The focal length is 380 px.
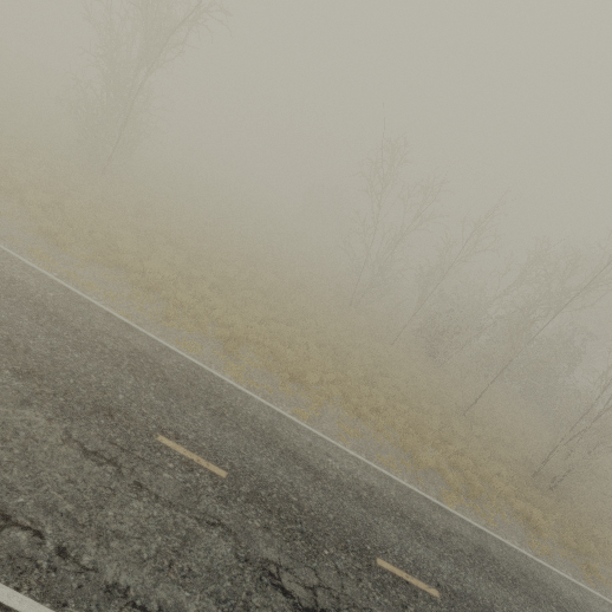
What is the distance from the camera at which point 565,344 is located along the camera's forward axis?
2746cm

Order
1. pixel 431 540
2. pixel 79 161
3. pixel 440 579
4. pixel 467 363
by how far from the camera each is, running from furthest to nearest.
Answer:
1. pixel 467 363
2. pixel 79 161
3. pixel 431 540
4. pixel 440 579

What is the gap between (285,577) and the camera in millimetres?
7121

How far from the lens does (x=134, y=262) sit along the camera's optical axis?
15441 millimetres

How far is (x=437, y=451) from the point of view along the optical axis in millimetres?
15861

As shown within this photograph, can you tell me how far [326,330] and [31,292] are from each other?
13361 millimetres

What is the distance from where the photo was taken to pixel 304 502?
8991mm

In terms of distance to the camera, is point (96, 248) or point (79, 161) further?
point (79, 161)

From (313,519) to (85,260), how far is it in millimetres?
11762

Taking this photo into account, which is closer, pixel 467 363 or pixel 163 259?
pixel 163 259

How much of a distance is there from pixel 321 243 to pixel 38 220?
3418cm

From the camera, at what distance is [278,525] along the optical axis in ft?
26.4

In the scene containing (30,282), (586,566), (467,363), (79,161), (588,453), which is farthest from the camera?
(467,363)

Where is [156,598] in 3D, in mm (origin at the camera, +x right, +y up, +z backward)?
(-2363, -4641, -5817)

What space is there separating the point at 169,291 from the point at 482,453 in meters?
16.0

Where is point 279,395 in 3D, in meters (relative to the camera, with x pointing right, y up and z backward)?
(-0.92, -3.14, -13.09)

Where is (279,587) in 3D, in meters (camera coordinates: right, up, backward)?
(-0.50, -5.33, -6.89)

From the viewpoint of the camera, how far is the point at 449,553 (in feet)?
33.2

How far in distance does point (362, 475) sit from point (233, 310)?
29.3ft

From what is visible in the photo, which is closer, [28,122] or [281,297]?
[281,297]

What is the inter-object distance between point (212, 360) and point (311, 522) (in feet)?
20.4

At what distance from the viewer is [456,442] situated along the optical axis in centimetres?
1699
